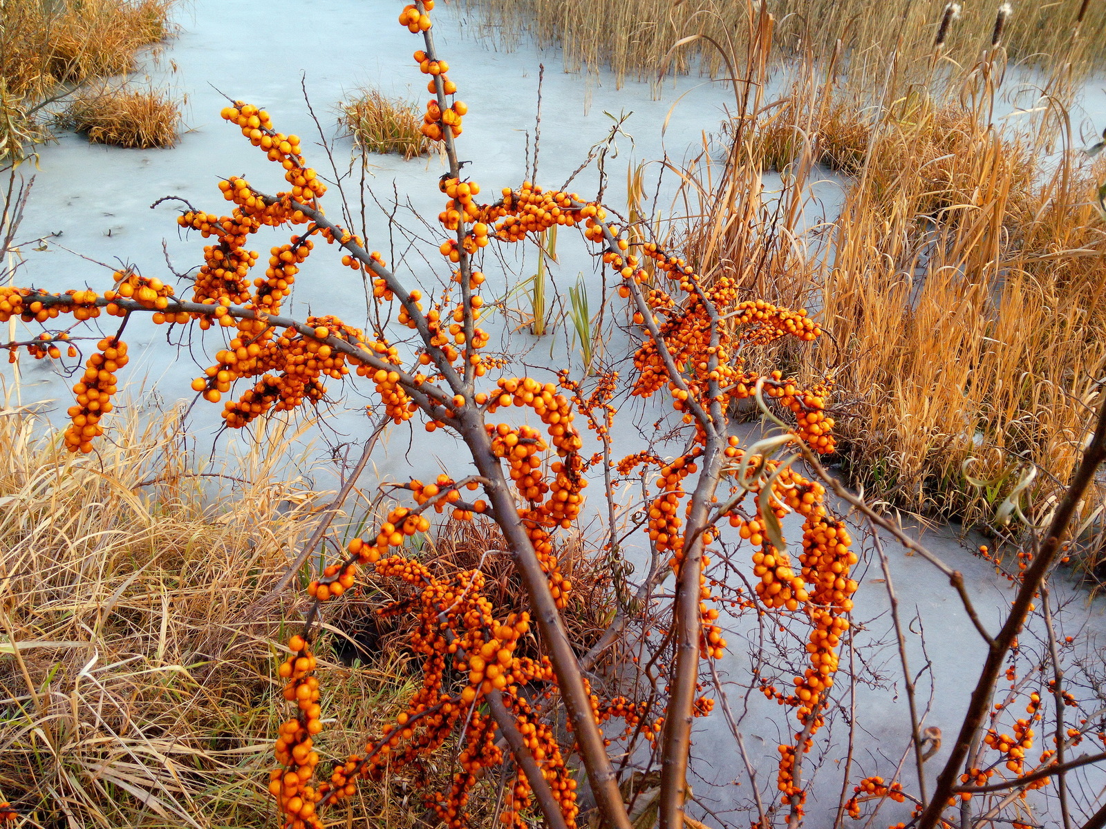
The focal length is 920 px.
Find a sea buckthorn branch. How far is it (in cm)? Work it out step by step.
Pixel: (905, 666)
Endpoints: (874, 528), (925, 799)
Apparent span = √((925 − 874)² + (799 − 528)²) = 276 px
Actual span ≈ 27.7 cm
Distance from the camera = focal length × actual span / apparent span = 920 × 27.7 / 276 = 92.3 cm
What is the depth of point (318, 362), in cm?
90.2
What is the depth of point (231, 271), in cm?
99.7
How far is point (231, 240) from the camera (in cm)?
98.6
